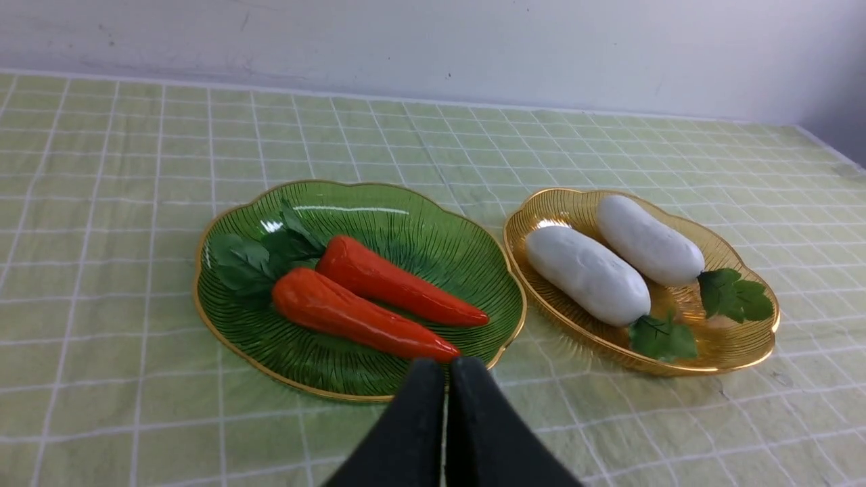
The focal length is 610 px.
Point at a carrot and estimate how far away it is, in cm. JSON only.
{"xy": [356, 268], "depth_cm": 46.9}
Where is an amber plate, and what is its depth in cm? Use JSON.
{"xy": [735, 345], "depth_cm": 51.8}
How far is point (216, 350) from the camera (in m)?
0.42
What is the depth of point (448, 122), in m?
0.80
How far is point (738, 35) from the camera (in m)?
0.92
